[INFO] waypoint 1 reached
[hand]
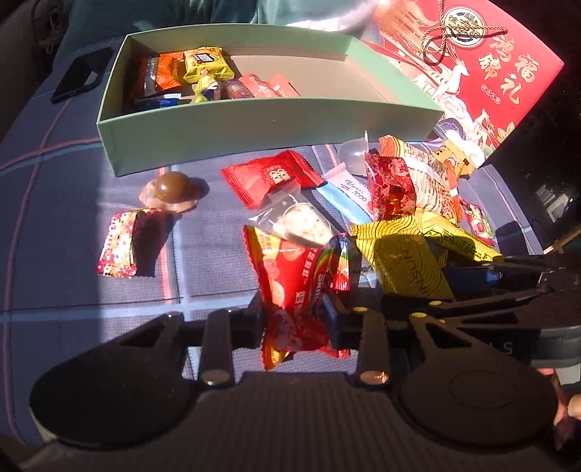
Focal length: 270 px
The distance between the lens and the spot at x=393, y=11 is 13.0 inches.
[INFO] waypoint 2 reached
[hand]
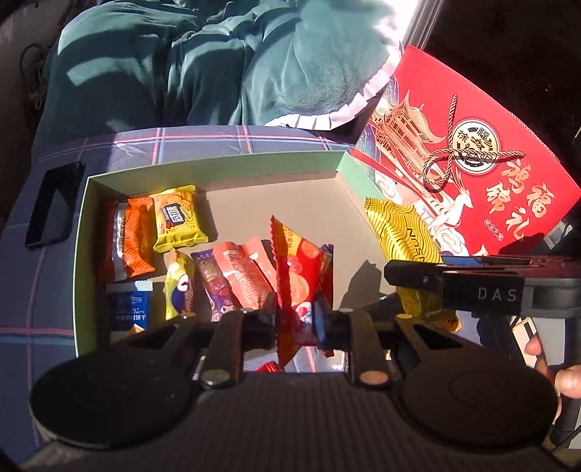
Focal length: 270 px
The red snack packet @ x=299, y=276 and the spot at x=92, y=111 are 20.3 inches apart.
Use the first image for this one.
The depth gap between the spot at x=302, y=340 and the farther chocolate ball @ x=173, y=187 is 2.0 inches.
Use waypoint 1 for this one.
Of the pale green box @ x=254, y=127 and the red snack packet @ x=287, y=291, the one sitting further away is the pale green box.
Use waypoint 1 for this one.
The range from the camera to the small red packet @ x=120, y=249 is 6.0 inches.
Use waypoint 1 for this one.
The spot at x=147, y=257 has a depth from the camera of 6.6 inches.
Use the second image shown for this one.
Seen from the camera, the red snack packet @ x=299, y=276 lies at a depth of 5.5 inches.
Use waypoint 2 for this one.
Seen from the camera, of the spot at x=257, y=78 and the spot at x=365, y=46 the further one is the spot at x=257, y=78.
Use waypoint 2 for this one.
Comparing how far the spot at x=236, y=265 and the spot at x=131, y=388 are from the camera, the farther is the spot at x=236, y=265.
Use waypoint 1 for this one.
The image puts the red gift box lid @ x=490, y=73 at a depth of 10.7 inches.
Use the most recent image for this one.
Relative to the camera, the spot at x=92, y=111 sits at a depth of 14.6 inches.
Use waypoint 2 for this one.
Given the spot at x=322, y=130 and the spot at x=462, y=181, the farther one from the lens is the spot at x=322, y=130.
